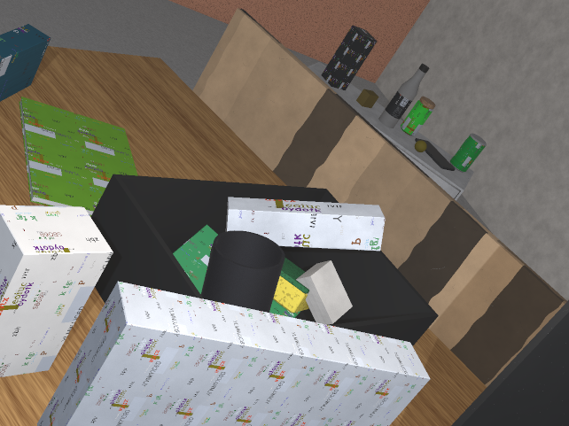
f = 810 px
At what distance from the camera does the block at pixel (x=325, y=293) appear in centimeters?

It's about 94.9 centimetres away.

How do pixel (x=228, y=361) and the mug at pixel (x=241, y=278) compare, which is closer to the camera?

Looks like pixel (x=228, y=361).

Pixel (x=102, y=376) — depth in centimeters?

It's 65.4 centimetres away.

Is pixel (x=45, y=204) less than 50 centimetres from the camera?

No

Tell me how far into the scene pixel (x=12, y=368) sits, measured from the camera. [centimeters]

Looks like 76.5 centimetres.

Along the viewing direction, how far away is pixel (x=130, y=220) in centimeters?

That's 89.5 centimetres.

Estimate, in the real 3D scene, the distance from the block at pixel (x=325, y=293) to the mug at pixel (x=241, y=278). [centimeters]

roughly 14.6 centimetres

